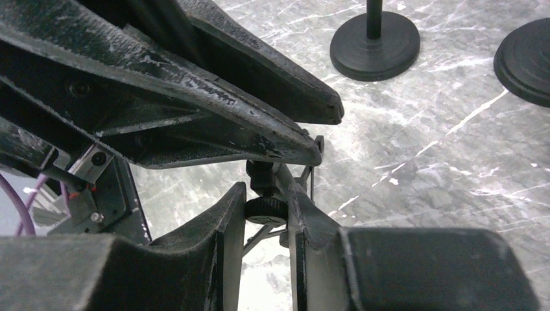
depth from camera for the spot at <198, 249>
I'd say 6.2 cm.
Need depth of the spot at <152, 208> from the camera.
I'd say 34.2 cm.
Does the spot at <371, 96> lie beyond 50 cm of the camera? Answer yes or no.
no
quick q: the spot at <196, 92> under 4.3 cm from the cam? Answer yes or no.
no
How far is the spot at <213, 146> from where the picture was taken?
It's 10.8 cm away.
